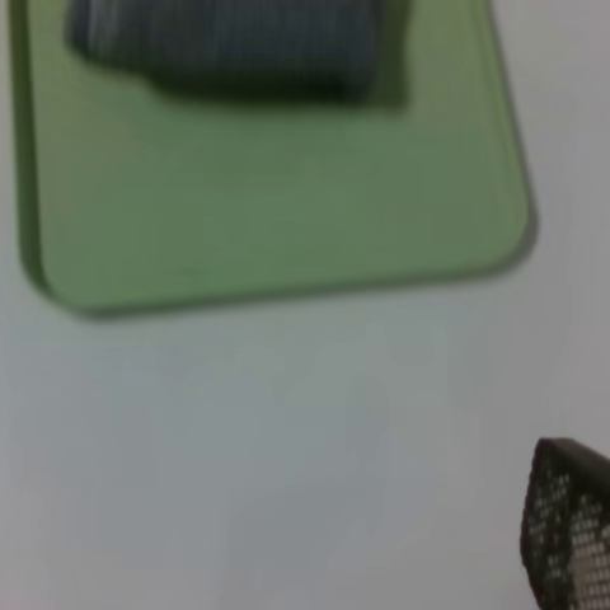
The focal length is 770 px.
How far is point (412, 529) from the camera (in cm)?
36.7
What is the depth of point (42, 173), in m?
0.413
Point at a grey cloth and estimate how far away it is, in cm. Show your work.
Pixel: (193, 41)
Edges: (74, 46), (380, 46)
Size in pixels = 380 - 74 = 306 px
True size: about 16.1 cm
Depth = focal length * true size / size in pixels = 770 * 16.1 / 306 = 40.5 cm
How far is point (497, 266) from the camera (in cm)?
39.9
